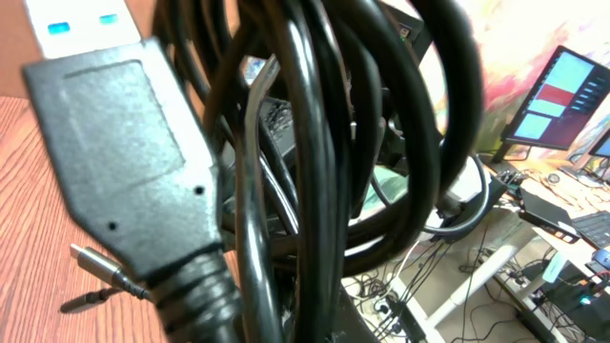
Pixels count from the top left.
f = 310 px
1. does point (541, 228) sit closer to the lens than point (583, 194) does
Yep.
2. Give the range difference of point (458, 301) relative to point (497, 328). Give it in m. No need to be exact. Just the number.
-0.27
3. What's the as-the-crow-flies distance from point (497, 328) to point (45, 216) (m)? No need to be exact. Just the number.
2.11
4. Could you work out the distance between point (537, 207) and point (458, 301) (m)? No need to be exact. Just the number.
0.61
